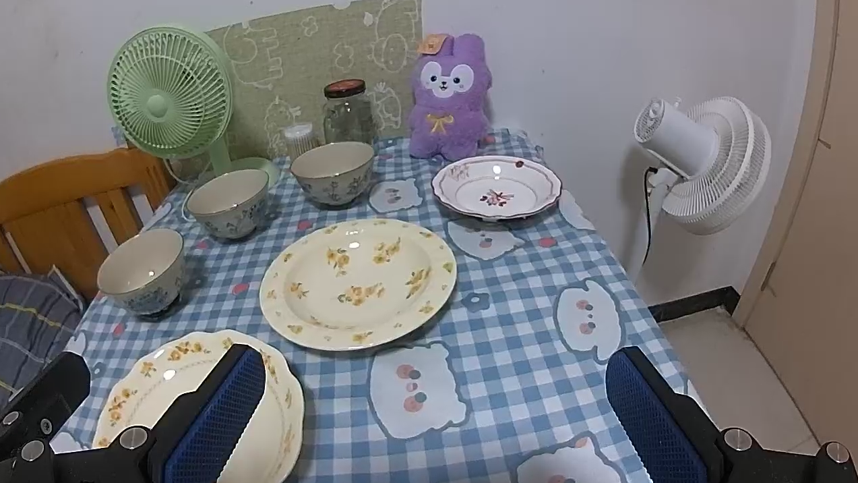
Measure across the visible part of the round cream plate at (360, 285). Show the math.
True size ~ 20.5 cm
Edges: (259, 298), (456, 272)
Apparent size = sqrt((456 - 259)**2 + (298 - 272)**2) = 199 px
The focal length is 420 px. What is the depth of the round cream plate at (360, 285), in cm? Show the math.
Depth = focal length * true size / apparent size = 420 * 20.5 / 199 = 43.3 cm
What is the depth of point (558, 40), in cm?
71.8
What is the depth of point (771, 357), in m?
1.000
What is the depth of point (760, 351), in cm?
106.1
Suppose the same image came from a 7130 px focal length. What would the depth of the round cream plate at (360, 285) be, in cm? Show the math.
Depth = focal length * true size / apparent size = 7130 * 20.5 / 199 = 734.5 cm
